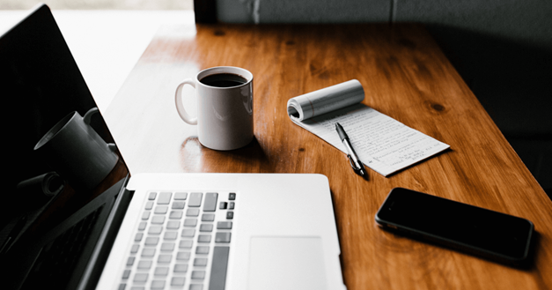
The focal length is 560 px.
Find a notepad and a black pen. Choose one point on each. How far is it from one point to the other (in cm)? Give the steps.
Notepad: pixel (361, 129), depth: about 70.5 cm
Black pen: pixel (351, 152), depth: about 64.6 cm
Difference across the image: about 3.5 cm
Depth difference = 70.5 - 64.6 = 5.9 cm
Total distance = sqrt(difference across the image^2 + depth difference^2) = sqrt(3.5^2 + 5.9^2) = 6.9 cm
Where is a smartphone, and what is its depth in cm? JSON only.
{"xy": [457, 225], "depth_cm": 53.5}
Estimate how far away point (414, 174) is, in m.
0.620
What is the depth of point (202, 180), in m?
0.602
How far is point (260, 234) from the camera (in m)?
0.530
